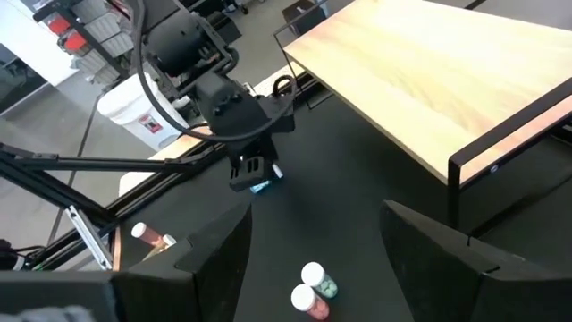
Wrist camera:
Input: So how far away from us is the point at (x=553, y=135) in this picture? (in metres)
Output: Approx. 0.366 metres.
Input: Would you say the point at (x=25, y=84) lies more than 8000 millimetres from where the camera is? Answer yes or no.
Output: No.
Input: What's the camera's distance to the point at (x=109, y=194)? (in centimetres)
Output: Approx. 225.1 centimetres.
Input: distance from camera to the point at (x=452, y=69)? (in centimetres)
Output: Approx. 31.4 centimetres.
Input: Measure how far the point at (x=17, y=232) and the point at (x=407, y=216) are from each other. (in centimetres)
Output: Approx. 385.8 centimetres.
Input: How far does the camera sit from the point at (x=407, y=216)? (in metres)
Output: Approx. 0.088 metres.
